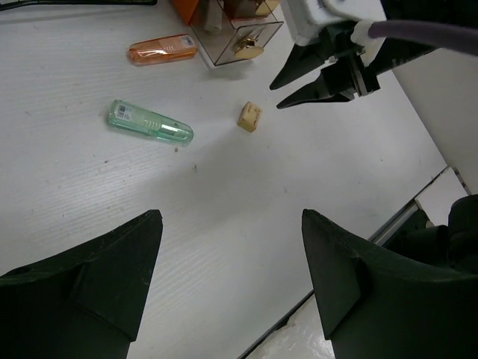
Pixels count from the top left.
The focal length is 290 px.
1 centimeter: is the small yellow block located at (251, 114) wider than that? Return a boolean.
Answer: true
